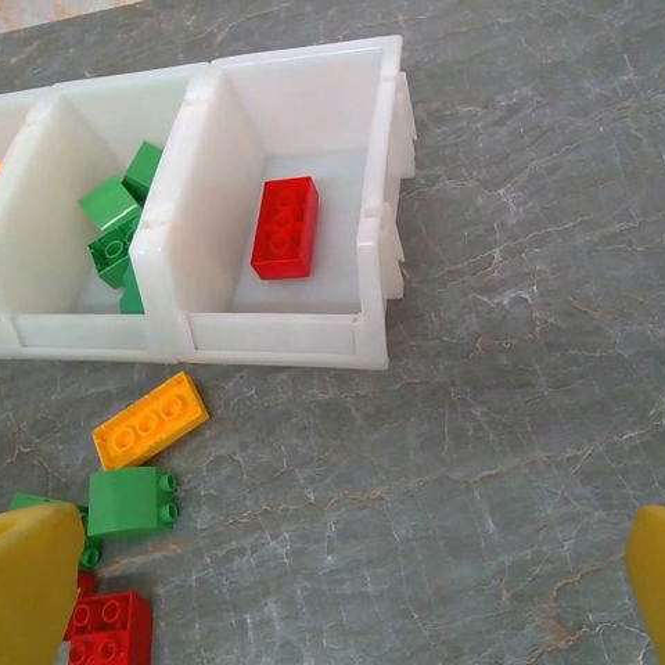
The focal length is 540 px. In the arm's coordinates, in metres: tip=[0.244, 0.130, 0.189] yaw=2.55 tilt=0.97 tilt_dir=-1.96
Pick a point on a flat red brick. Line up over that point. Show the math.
Flat red brick: pixel (111, 631)
Going straight down, the gripper lands at: (463, 582)
Error right in the picture ≈ -0.164 m
Error up in the picture ≈ -0.020 m
Picture right, in the arm's axes = (cos(yaw), sin(yaw)) = (cos(2.55), sin(2.55)) = (-0.830, 0.558)
Picture up, in the arm's axes = (-sin(yaw), cos(yaw)) = (-0.558, -0.830)
Move = error right × picture right + error up × picture up = -0.164 × (-0.830, 0.558) + (-0.020) × (-0.558, -0.830) = (0.147, -0.075) m
Goal = tip + move = (0.244, 0.130) + (0.147, -0.075) = (0.391, 0.055) m
Length of the move = √(0.147² + (-0.075)²) = 0.165 m
Lined up before moving (within 0.02 m)? 0.165 ≥ 0.02, so no
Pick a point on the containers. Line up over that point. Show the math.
Containers: pixel (266, 337)
Going straight down, the gripper lands at: (463, 582)
Error right in the picture ≈ -0.086 m
Error up in the picture ≈ 0.116 m
Picture right, in the arm's axes = (cos(yaw), sin(yaw)) = (cos(2.55), sin(2.55)) = (-0.830, 0.558)
Picture up, in the arm's axes = (-sin(yaw), cos(yaw)) = (-0.558, -0.830)
Move = error right × picture right + error up × picture up = -0.086 × (-0.830, 0.558) + 0.116 × (-0.558, -0.830) = (0.007, -0.144) m
Goal = tip + move = (0.244, 0.130) + (0.007, -0.144) = (0.251, -0.014) m
Length of the move = √(0.007² + (-0.144)²) = 0.144 m
Lined up before moving (within 0.02 m)? 0.144 ≥ 0.02, so no
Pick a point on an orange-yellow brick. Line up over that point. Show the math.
Orange-yellow brick: pixel (151, 420)
Going straight down, the gripper lands at: (463, 582)
Error right in the picture ≈ -0.168 m
Error up in the picture ≈ 0.086 m
Picture right, in the arm's axes = (cos(yaw), sin(yaw)) = (cos(2.55), sin(2.55)) = (-0.830, 0.558)
Picture up, in the arm's axes = (-sin(yaw), cos(yaw)) = (-0.558, -0.830)
Move = error right × picture right + error up × picture up = -0.168 × (-0.830, 0.558) + 0.086 × (-0.558, -0.830) = (0.091, -0.165) m
Goal = tip + move = (0.244, 0.130) + (0.091, -0.165) = (0.335, -0.035) m
Length of the move = √(0.091² + (-0.165)²) = 0.188 m
Lined up before moving (within 0.02 m)? 0.188 ≥ 0.02, so no
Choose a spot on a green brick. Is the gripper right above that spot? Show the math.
Green brick: pixel (132, 502)
Going straight down, the gripper lands at: (463, 582)
Error right in the picture ≈ -0.162 m
Error up in the picture ≈ 0.038 m
Picture right, in the arm's axes = (cos(yaw), sin(yaw)) = (cos(2.55), sin(2.55)) = (-0.830, 0.558)
Picture up, in the arm's axes = (-sin(yaw), cos(yaw)) = (-0.558, -0.830)
Move = error right × picture right + error up × picture up = -0.162 × (-0.830, 0.558) + 0.038 × (-0.558, -0.830) = (0.113, -0.122) m
Goal = tip + move = (0.244, 0.130) + (0.113, -0.122) = (0.357, 0.008) m
Length of the move = √(0.113² + (-0.122)²) = 0.166 m
Lined up (within 0.02 m)? 0.166 ≥ 0.02, so no
